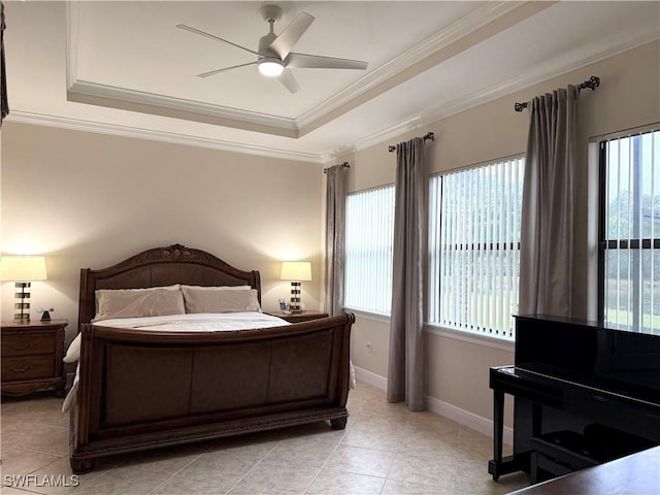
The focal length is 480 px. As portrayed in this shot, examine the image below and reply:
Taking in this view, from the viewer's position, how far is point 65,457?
316cm

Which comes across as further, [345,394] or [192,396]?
[345,394]

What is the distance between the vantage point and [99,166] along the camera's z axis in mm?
5121

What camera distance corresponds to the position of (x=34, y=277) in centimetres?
444

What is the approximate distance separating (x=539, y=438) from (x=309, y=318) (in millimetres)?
3279

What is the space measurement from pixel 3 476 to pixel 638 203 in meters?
4.15

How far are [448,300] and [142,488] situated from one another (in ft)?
9.19

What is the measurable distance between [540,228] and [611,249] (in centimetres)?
43

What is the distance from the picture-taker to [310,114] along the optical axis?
511cm

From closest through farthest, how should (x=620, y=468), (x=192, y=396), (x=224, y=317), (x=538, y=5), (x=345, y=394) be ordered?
(x=620, y=468) → (x=538, y=5) → (x=192, y=396) → (x=345, y=394) → (x=224, y=317)

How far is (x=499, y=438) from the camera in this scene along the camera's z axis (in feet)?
9.55

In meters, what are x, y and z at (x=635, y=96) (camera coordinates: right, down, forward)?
(1.83, -0.90, 2.84)

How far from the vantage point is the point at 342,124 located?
4.89m

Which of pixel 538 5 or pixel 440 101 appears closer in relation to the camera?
pixel 538 5

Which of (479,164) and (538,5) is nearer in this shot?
(538,5)

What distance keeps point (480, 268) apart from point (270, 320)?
2030 millimetres

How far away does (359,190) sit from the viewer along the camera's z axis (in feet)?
18.3

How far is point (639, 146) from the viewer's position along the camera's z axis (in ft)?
9.34

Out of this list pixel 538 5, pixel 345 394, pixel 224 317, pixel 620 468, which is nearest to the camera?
pixel 620 468

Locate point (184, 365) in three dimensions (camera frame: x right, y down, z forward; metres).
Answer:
(-0.97, 0.79, 3.17)

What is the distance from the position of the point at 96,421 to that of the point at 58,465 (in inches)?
17.1

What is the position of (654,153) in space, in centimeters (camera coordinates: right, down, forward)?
(189, -55, 277)

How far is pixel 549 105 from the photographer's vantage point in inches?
127
